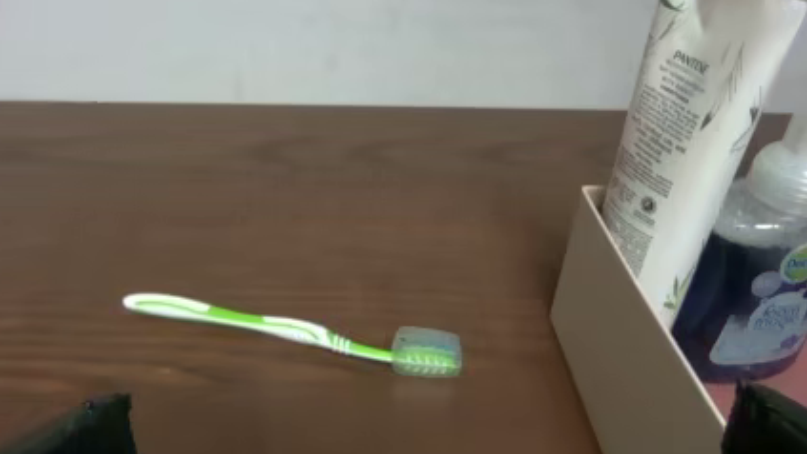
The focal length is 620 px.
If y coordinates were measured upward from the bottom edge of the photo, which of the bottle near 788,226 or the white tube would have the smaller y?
The bottle
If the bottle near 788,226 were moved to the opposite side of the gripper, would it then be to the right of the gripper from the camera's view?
No
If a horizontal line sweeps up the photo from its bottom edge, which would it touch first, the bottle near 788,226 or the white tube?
The bottle
